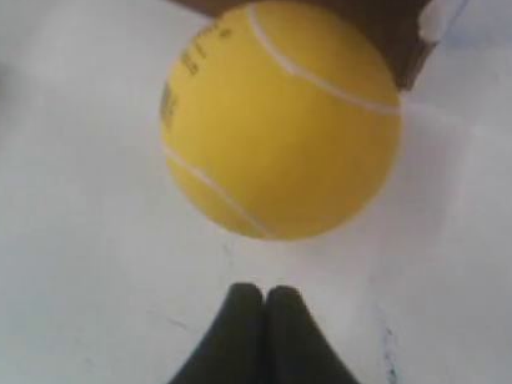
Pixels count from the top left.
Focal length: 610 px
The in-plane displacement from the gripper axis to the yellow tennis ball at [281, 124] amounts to 0.2 in to the right and 1.5 in up.
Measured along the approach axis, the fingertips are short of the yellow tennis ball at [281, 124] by 0.8 in.
